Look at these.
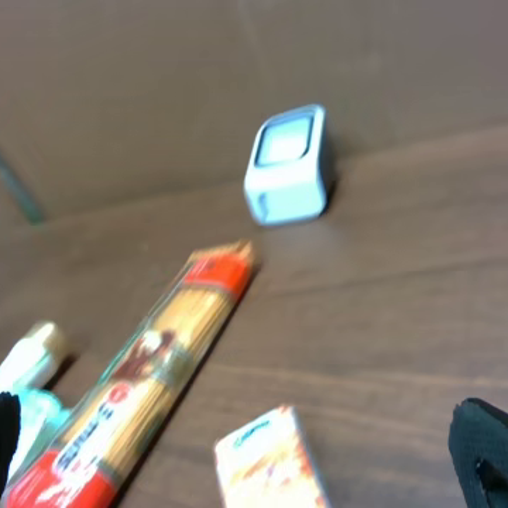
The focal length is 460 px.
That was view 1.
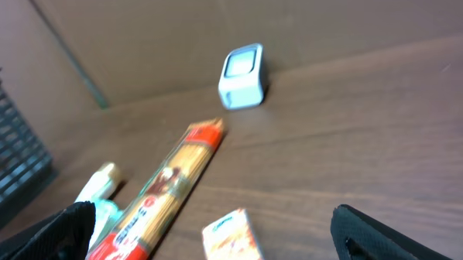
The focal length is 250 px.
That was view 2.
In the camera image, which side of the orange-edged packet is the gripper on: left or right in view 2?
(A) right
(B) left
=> (A) right
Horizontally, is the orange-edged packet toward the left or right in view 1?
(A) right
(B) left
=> (B) left
